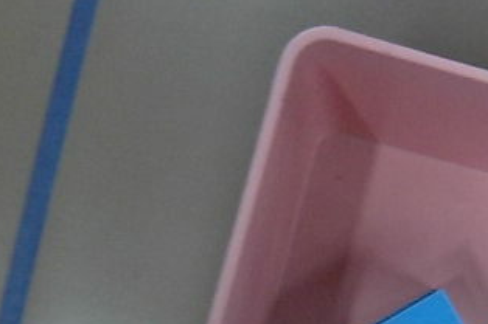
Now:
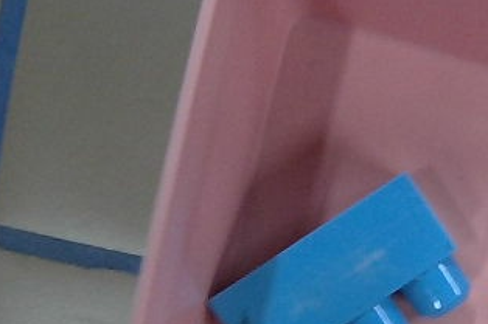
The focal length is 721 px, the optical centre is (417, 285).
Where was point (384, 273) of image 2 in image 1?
out of view
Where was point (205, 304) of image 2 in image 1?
out of view
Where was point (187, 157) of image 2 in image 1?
[237, 294]
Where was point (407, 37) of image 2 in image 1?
[431, 151]
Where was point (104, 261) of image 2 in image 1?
out of view
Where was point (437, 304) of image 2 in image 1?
out of view
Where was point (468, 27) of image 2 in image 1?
out of view
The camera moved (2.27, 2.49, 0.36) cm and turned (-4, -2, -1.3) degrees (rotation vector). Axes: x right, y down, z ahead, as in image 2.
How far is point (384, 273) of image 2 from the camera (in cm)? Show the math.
Match in image 1: out of view, so can't triangulate
Estimated depth: about 29.1 cm
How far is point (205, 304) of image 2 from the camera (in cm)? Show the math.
Match in image 1: out of view, so can't triangulate
Estimated depth: about 29.6 cm
